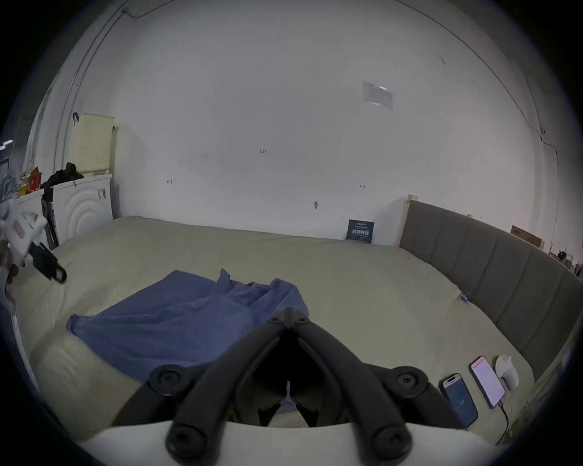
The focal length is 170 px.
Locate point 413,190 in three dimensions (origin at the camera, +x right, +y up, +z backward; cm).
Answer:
(83.1, 29.2, -96.5)

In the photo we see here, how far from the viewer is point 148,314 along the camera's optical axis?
26.8cm

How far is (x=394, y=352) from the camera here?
274 mm

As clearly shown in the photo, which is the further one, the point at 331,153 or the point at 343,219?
the point at 343,219

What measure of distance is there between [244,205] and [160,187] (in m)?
0.645

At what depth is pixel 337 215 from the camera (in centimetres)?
102.1

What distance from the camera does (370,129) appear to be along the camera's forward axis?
85.6 centimetres

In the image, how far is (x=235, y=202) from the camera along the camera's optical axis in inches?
38.91

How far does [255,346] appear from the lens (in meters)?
0.067

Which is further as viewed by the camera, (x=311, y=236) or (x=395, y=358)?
(x=311, y=236)

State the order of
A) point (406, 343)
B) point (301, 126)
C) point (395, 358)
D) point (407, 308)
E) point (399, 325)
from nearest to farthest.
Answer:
point (395, 358), point (406, 343), point (399, 325), point (407, 308), point (301, 126)

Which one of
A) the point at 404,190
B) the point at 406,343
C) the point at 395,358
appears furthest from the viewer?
the point at 404,190

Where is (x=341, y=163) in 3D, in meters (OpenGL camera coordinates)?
(0.292, 0.409, -0.926)

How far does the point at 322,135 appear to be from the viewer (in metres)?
0.874

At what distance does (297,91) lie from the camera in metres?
0.784

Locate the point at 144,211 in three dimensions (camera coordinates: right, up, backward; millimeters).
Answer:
(-1114, 164, -994)

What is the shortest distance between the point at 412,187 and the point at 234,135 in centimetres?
118.1

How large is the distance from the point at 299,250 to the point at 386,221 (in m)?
0.658

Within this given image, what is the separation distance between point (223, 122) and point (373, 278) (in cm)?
111.9

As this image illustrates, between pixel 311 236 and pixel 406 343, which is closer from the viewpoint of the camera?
pixel 406 343

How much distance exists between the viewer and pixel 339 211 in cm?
101.3

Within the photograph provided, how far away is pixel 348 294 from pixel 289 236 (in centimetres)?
54.3

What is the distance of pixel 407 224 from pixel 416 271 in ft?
1.343
